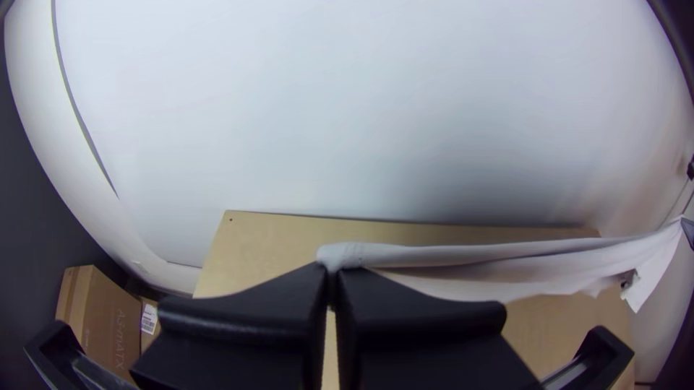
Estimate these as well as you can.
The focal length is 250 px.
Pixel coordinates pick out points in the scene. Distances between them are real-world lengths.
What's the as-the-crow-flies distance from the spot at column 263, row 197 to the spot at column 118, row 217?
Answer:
60.5 cm
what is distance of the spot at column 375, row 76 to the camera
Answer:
33.1 cm
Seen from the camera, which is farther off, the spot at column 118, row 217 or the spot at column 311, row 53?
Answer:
the spot at column 118, row 217
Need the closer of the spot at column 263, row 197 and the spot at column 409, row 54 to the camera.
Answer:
the spot at column 409, row 54
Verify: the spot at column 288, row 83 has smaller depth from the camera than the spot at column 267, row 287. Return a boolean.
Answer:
false
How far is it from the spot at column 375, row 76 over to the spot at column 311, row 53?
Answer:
9.8 cm
